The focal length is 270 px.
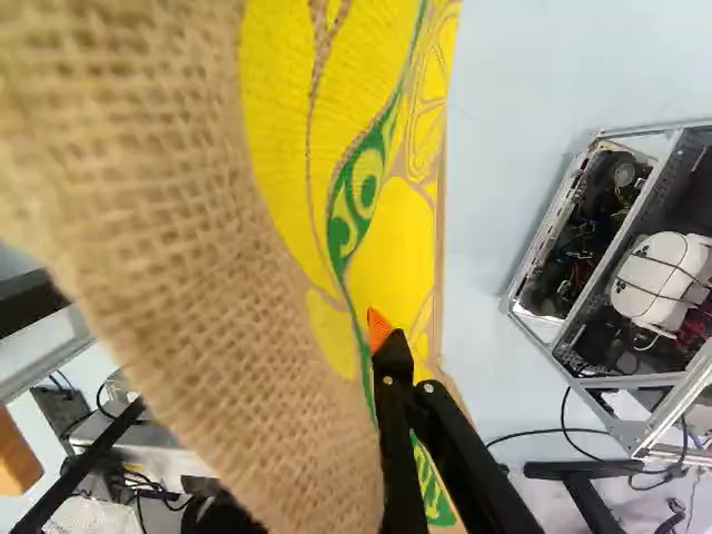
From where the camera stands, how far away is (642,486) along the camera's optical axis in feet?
4.301

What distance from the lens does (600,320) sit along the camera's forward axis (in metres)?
0.569

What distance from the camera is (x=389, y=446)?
99mm

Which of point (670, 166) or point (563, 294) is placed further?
point (563, 294)

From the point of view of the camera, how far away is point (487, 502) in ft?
0.267

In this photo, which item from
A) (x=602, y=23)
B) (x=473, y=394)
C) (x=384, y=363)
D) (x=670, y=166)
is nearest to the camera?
(x=384, y=363)

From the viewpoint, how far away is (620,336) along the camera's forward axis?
1.724 ft

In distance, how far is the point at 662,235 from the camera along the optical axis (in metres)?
0.452

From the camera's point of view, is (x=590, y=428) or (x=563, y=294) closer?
(x=563, y=294)

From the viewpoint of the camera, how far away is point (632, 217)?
0.515 metres

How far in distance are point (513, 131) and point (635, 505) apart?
6.797 ft

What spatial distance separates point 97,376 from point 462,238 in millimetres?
1437

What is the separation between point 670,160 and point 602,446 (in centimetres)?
134.9

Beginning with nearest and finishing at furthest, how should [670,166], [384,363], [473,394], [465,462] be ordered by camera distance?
[465,462] → [384,363] → [670,166] → [473,394]

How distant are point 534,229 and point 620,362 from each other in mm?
462

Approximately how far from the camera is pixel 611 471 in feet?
3.991

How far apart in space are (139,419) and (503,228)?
1.018 m

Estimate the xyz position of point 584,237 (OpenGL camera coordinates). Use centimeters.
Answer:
(59.2, 10.7, -71.7)

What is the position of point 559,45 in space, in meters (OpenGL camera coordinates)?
(0.493, 0.594, -0.664)

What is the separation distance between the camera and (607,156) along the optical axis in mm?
660

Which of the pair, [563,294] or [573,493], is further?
[573,493]

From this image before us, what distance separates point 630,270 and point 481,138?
488 millimetres

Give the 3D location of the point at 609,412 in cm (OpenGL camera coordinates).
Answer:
(44.1, -24.6, -47.4)
